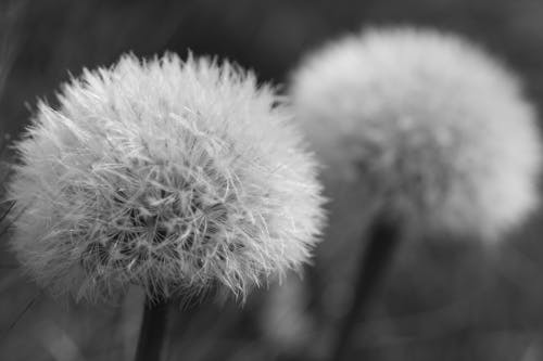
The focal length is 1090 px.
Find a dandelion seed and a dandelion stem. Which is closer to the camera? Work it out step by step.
Dandelion seed: at (163, 182), depth: about 14.8 cm
Dandelion stem: at (368, 278), depth: about 21.9 cm
Compare the depths: 14.8 < 21.9
Answer: dandelion seed
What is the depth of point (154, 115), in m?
0.150
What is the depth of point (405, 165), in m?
0.201
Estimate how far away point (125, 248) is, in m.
0.148
